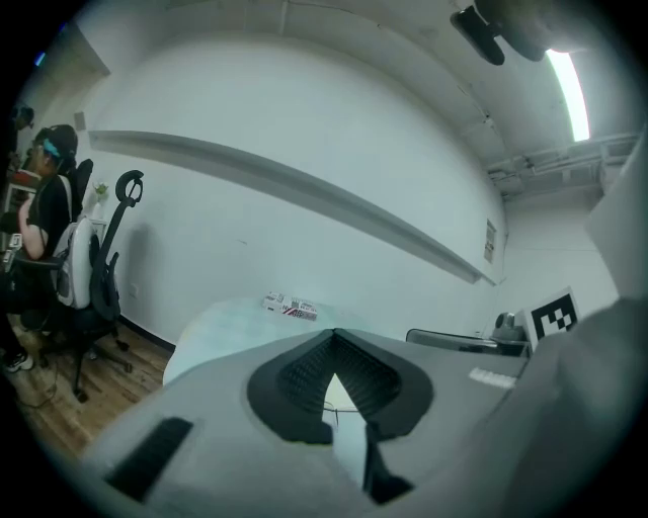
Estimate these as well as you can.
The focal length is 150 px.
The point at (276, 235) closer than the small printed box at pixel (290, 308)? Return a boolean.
False
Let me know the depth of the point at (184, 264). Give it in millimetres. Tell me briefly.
The camera sees the point at (184, 264) at a depth of 777 mm.
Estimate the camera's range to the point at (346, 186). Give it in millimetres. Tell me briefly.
The depth of the point at (346, 186) is 896 mm.
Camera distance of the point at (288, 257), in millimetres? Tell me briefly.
The distance between the lens and the point at (288, 257) is 965 mm.
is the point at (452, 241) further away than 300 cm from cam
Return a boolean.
False
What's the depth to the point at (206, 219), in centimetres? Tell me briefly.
The estimated depth of the point at (206, 219) from the camera is 81.2 cm.
